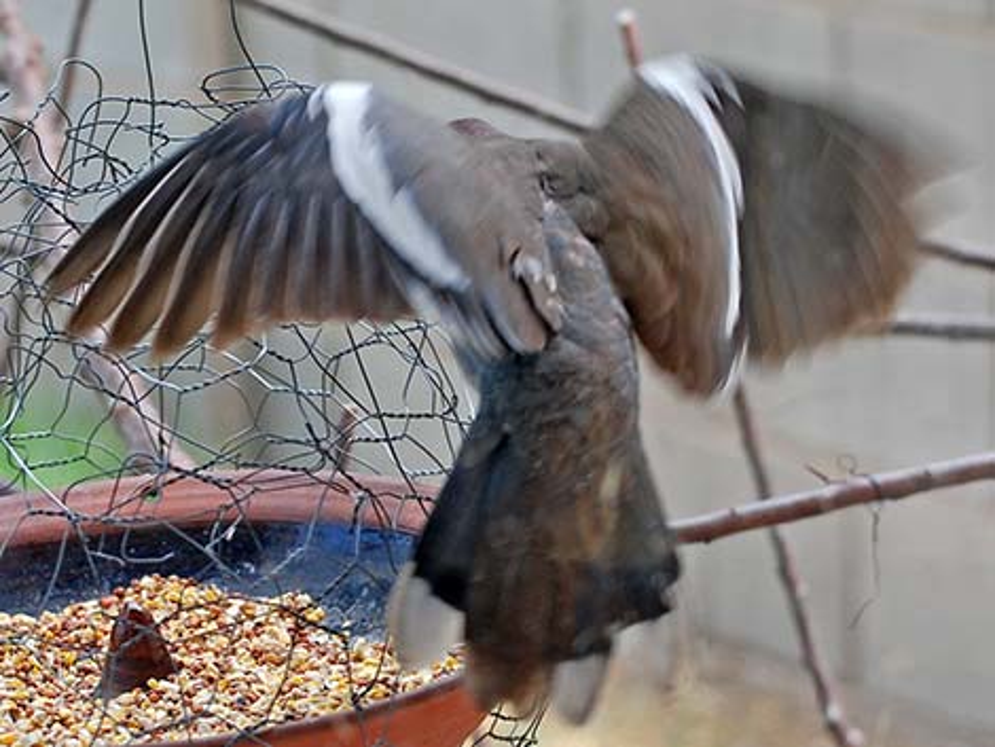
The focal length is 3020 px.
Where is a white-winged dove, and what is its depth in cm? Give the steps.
Location: (526, 312)
Opposite edges: (49, 280), (881, 312)
Apparent size = sqrt((881 - 49)^2 + (312 - 280)^2) = 833 px
Physical size: about 38.0 cm
Distance = focal length * physical size / apparent size = 3020 * 38.0 / 833 = 137.8 cm
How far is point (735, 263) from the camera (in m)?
1.451
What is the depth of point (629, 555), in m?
1.411
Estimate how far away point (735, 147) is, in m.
1.482
